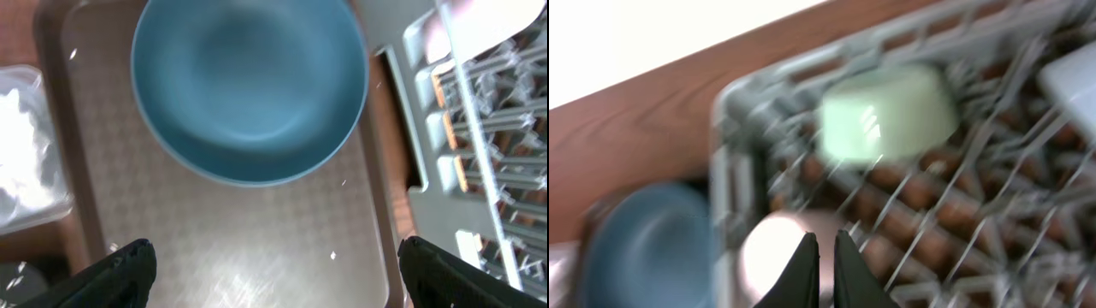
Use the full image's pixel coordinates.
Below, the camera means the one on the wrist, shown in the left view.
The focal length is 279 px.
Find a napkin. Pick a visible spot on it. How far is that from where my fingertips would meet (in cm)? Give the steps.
Where the fingertips would meet: pixel (272, 252), depth ~ 9.5 cm
Napkin: pixel (20, 154), depth ~ 22.6 cm
Ahead = object depth - fingertip depth = 22.6 - 9.5 = 13.1 cm
Right of the fingertips ~ -20.9 cm
Down from the fingertips ~ -3.4 cm
Total distance = sqrt(ahead**2 + right**2 + down**2) = sqrt(13.1**2 + (-20.9)**2 + (-3.4)**2) = 24.9 cm
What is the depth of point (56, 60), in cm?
25.5
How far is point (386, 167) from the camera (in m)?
0.304
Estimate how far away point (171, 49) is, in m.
0.258
